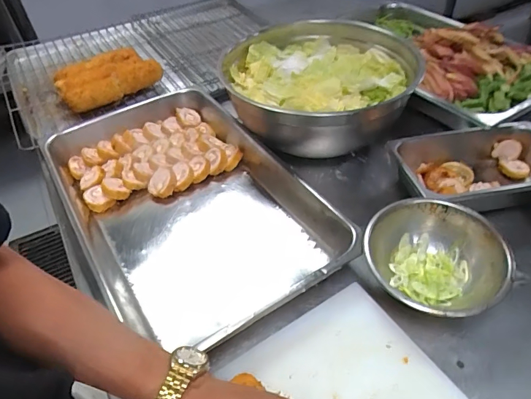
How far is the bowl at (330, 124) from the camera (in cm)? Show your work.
Endpoints: (217, 70), (424, 70)
Real span ≈ 39.0 cm
Span in pixels = 424 - 217 = 207 px
Focal length ≈ 410 px
Distance from the camera = focal length · real span / span in pixels = 410 · 39.0 / 207 = 77.2 cm
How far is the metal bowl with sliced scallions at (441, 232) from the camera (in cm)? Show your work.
Endpoints: (364, 256), (514, 256)
Real span ≈ 19.5 cm
Span in pixels = 514 - 364 = 150 px
Distance from the camera = focal length · real span / span in pixels = 410 · 19.5 / 150 = 53.3 cm
